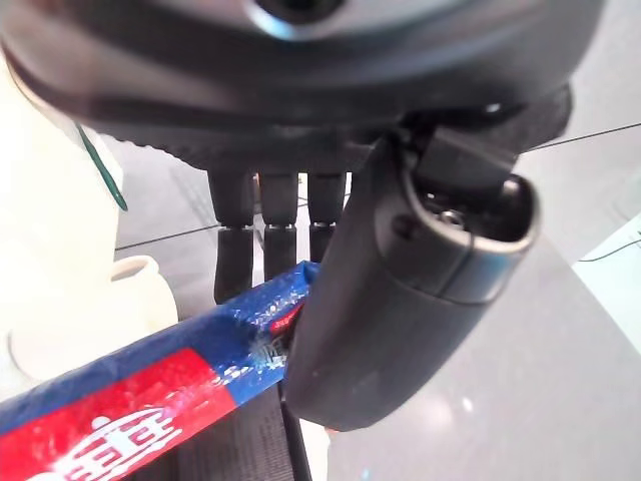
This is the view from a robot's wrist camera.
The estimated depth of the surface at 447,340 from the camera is 6 cm.
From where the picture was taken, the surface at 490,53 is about 4 cm away.
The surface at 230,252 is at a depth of 15 cm.
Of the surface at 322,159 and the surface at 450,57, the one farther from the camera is the surface at 322,159.
